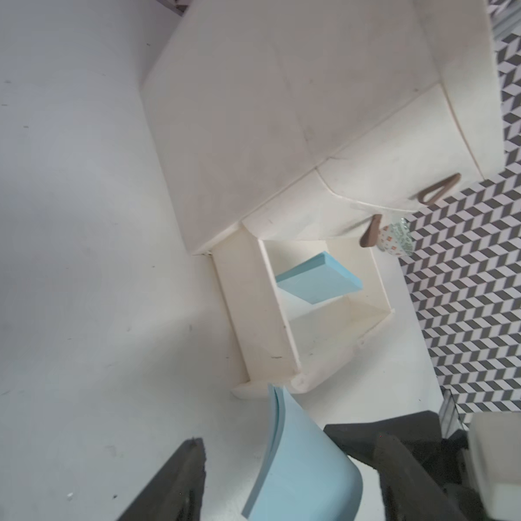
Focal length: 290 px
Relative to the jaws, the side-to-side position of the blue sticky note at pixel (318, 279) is 4.6cm to the right.
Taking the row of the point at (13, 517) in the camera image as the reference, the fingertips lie above it.
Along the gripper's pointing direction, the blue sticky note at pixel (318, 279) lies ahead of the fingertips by 23.9cm.
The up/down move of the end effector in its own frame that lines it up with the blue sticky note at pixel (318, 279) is 6.3cm down.
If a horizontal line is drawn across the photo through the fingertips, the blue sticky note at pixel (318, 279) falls above it.
